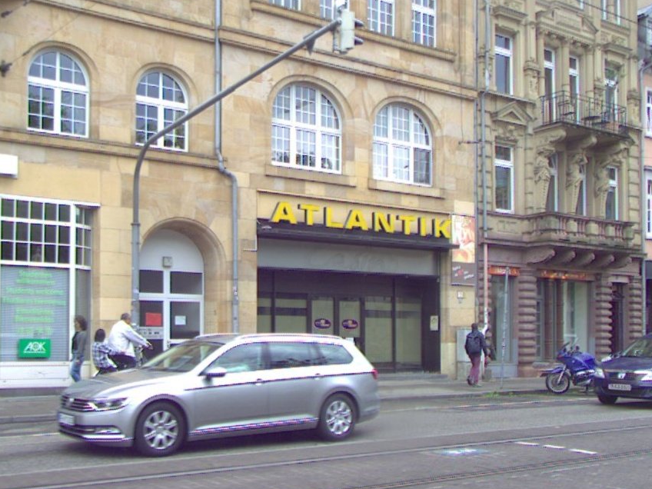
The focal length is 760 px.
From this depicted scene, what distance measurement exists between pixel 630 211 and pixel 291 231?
1556cm

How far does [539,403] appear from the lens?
52.4ft

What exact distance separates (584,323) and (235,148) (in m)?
15.5

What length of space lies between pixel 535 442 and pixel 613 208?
22.3m

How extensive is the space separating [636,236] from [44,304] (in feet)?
74.0

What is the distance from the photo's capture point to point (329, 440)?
931 cm

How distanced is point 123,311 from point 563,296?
17.9 metres

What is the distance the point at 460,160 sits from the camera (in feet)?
80.1

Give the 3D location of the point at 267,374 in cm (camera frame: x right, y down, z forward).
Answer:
(-76, 163, 975)

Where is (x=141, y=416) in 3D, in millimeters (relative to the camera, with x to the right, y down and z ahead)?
(-2184, 1948, 8646)

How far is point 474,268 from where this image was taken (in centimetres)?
2440

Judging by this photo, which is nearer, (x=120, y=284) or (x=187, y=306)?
(x=120, y=284)

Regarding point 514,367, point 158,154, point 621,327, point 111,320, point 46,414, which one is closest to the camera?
point 46,414

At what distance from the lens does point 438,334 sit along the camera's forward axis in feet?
77.1

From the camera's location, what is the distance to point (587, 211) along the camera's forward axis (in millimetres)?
28274

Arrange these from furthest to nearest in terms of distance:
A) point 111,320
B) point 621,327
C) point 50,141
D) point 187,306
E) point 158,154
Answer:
1. point 621,327
2. point 187,306
3. point 158,154
4. point 50,141
5. point 111,320

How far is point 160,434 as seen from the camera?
8.73 metres

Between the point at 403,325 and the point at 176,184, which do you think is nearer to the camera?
the point at 176,184

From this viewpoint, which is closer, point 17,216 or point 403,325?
point 17,216

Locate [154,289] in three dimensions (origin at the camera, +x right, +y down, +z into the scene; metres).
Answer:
(-4.20, 1.04, 18.18)

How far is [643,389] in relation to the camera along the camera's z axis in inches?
653

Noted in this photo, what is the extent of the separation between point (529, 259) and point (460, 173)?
12.8 feet

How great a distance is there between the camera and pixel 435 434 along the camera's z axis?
33.2ft
